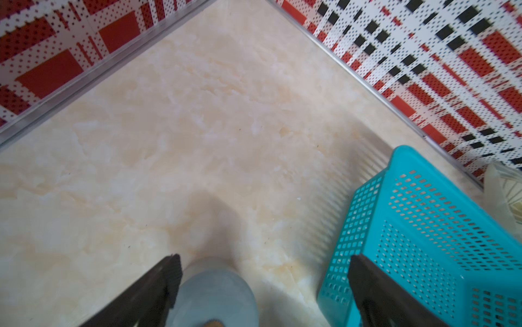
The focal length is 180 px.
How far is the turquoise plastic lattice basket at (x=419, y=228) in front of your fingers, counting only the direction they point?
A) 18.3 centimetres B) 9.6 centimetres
A
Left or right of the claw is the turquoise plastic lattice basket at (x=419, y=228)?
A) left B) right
B
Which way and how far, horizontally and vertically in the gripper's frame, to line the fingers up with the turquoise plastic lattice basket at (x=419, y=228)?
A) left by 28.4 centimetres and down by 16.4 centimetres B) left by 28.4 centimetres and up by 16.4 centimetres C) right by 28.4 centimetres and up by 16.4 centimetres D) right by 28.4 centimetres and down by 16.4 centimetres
D
